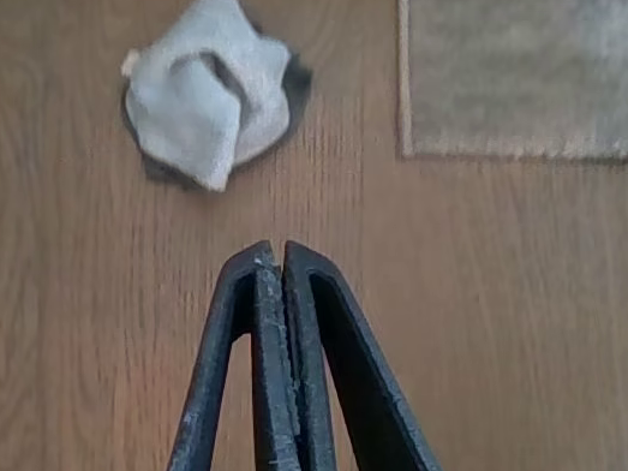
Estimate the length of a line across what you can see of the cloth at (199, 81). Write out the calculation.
Actual size ≈ 11.1 cm
Opposite edges: (162, 38), (262, 153)
Apparent size = √((262 - 162)² + (153 - 38)²) = 152 px
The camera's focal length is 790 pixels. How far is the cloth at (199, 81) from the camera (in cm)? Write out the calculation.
Depth = focal length · actual size / apparent size = 790 · 11.1 / 152 = 57.7 cm
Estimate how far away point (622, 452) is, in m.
0.62
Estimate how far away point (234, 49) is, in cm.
54.6
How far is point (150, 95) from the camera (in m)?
0.57
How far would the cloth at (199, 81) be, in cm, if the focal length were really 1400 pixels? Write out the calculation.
Depth = focal length · actual size / apparent size = 1400 · 11.1 / 152 = 102.2 cm
